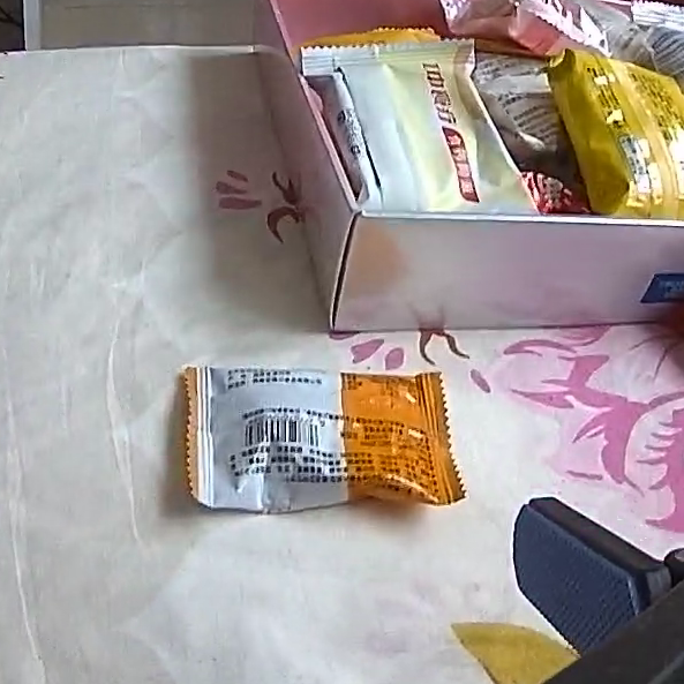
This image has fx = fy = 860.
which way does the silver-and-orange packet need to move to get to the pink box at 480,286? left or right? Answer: Right.
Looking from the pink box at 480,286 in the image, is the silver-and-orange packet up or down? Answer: Down.
